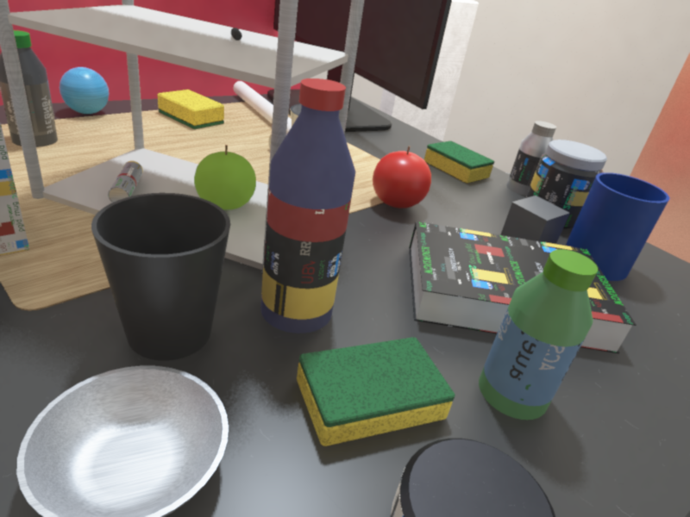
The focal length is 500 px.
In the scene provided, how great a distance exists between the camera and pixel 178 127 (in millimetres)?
755

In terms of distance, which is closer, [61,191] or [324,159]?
[324,159]

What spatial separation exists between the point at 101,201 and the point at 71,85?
11.30 inches

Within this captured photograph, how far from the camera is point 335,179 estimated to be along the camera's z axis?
1.116ft

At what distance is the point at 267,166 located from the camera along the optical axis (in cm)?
67.8

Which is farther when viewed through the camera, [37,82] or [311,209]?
[37,82]

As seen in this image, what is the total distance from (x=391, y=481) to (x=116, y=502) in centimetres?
15.6

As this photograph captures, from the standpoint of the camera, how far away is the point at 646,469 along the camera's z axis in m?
0.342

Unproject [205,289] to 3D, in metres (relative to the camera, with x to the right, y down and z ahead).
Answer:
(-0.094, 0.021, 0.338)

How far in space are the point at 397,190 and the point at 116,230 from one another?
33.3 centimetres

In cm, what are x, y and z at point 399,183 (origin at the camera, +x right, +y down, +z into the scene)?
(6.4, -8.8, 58.6)

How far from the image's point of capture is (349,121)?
2.860 ft

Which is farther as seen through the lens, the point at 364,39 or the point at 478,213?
the point at 364,39

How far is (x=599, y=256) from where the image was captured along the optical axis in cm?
54.3

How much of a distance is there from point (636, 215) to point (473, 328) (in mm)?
223

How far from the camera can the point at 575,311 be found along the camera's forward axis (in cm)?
31.9

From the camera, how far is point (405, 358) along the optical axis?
363 mm
